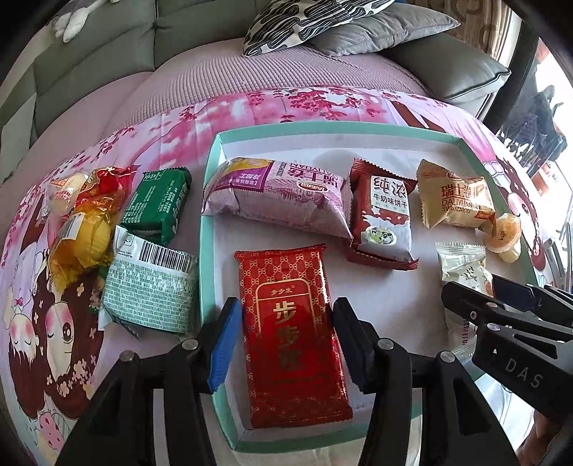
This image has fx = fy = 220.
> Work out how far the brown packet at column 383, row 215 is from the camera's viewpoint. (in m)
Close to 0.131 m.
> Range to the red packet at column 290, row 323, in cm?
Maybe 11.7 cm.
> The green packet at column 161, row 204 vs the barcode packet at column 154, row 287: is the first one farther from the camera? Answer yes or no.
yes
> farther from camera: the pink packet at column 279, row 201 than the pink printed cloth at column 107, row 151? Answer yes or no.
no
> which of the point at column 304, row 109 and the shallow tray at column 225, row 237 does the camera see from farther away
That would be the point at column 304, row 109.
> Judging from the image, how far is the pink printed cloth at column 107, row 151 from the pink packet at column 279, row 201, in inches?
11.3 in
